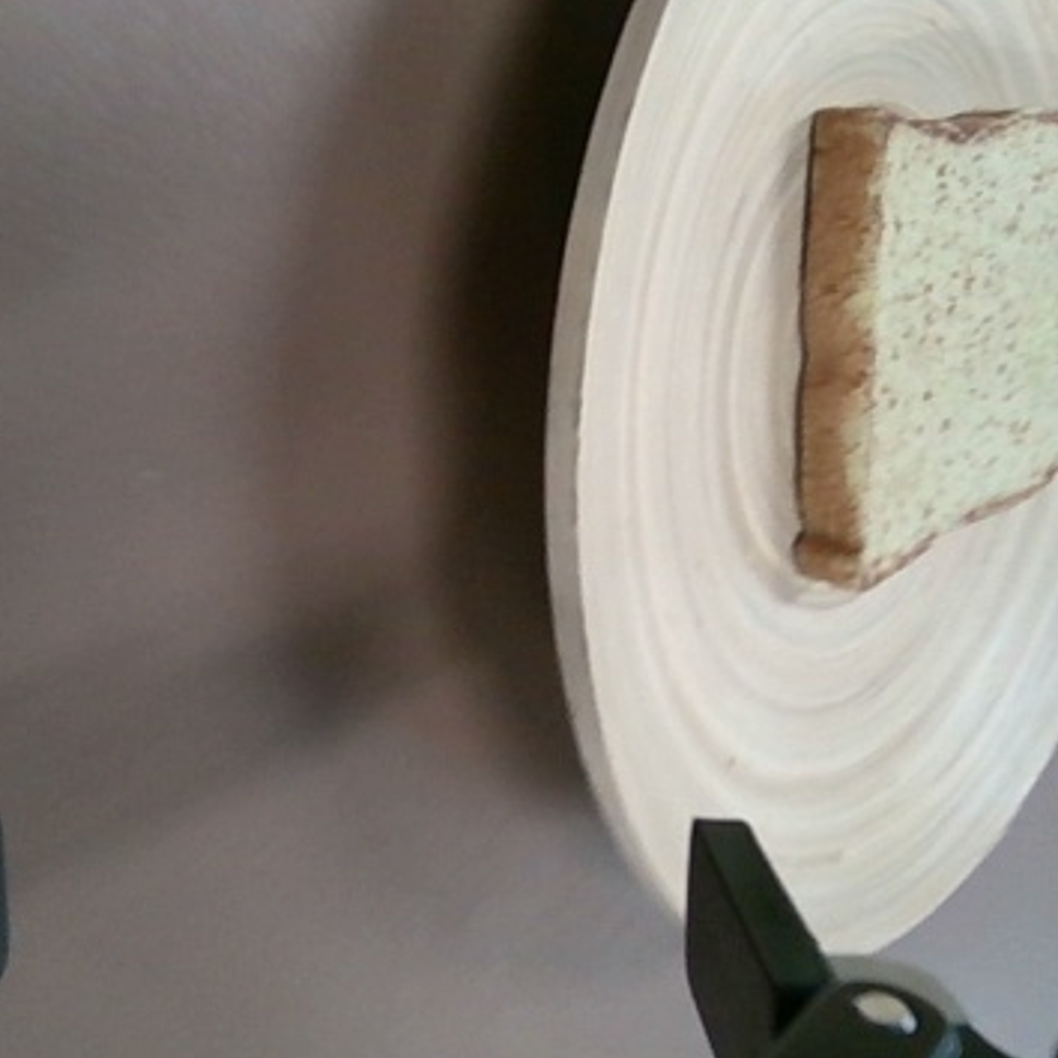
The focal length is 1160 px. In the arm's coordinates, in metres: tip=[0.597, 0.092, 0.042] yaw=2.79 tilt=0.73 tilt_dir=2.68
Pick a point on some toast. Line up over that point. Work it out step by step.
Toast: at (972, 339)
Where the gripper would land: (186, 786)
Error right in the image ≈ 0.211 m
Error up in the image ≈ 0.066 m
Image right, in the arm's axes = (cos(yaw), sin(yaw)) = (cos(2.79), sin(2.79)) = (-0.939, 0.344)
Image up, in the arm's axes = (-sin(yaw), cos(yaw)) = (-0.344, -0.939)
Move = error right × image right + error up × image up = 0.211 × (-0.939, 0.344) + 0.066 × (-0.344, -0.939) = (-0.221, 0.011) m
Goal = tip + move = (0.597, 0.092) + (-0.221, 0.011) = (0.376, 0.103) m
Distance to move = √((-0.221)² + 0.011²) = 0.221 m
Already lined up (within 0.02 m)? 0.221 ≥ 0.02, so no
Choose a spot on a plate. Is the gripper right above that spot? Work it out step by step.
Plate: at (736, 679)
Where the gripper would land: (186, 786)
Error right in the image ≈ 0.137 m
Error up in the image ≈ -0.011 m, ignoring height (the point only appears above the landing spot because of the viewpoint)
Image right, in the arm's axes = (cos(yaw), sin(yaw)) = (cos(2.79), sin(2.79)) = (-0.939, 0.344)
Image up, in the arm's axes = (-sin(yaw), cos(yaw)) = (-0.344, -0.939)
Move = error right × image right + error up × image up = 0.137 × (-0.939, 0.344) + (-0.011) × (-0.344, -0.939) = (-0.125, 0.057) m
Goal = tip + move = (0.597, 0.092) + (-0.125, 0.057) = (0.472, 0.149) m
Distance to move = √((-0.125)² + 0.057²) = 0.137 m
Lined up (within 0.02 m)? 0.137 ≥ 0.02, so no
